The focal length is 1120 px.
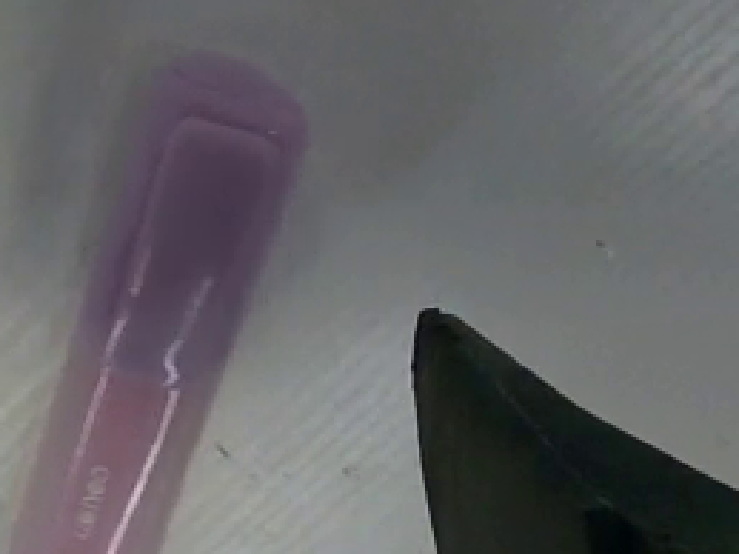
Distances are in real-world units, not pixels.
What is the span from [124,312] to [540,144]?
6.8 cm

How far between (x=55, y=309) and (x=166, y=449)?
3.0cm

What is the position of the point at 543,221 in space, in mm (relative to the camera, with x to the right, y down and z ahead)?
(26, -9, 175)

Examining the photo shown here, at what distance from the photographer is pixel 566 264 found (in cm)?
17.8

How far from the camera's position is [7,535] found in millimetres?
186

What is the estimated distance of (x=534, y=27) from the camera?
16.2 cm

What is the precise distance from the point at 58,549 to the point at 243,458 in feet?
0.119

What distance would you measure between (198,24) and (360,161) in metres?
0.032

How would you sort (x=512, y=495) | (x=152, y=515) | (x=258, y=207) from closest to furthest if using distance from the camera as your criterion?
(x=512, y=495) < (x=258, y=207) < (x=152, y=515)

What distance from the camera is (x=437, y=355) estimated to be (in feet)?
0.447

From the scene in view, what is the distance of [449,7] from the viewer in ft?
0.521

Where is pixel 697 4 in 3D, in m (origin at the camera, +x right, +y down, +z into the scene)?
(0.046, -0.039, 0.164)

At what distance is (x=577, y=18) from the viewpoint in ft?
0.532

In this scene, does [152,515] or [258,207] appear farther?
[152,515]

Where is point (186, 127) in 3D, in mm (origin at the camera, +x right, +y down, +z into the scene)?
(-26, -21, 158)

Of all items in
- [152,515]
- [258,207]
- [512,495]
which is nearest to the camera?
[512,495]

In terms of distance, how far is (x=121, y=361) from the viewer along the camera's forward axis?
174mm

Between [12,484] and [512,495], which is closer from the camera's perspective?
[512,495]

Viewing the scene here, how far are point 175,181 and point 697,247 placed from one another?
8.1 centimetres

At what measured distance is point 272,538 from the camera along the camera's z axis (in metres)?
0.193

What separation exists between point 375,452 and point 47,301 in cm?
5.9

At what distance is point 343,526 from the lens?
0.637ft
